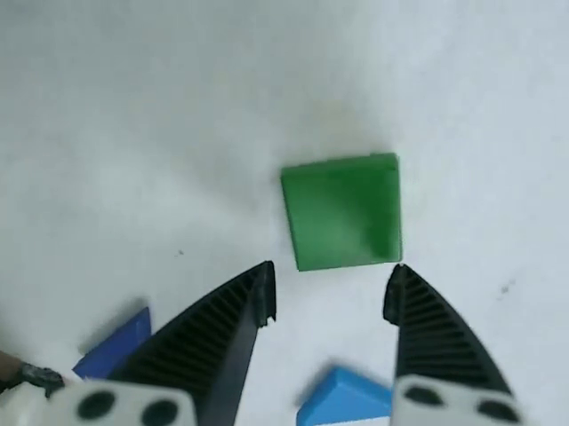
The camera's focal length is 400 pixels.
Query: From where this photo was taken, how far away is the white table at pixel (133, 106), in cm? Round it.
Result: 13cm
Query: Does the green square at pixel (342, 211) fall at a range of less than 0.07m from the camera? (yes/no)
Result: no
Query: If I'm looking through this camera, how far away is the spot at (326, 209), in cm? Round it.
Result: 14cm
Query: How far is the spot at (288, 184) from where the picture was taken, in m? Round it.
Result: 0.13m
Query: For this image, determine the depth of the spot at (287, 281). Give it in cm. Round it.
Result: 16cm
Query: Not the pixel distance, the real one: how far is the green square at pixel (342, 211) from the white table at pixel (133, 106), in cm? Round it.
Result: 8cm
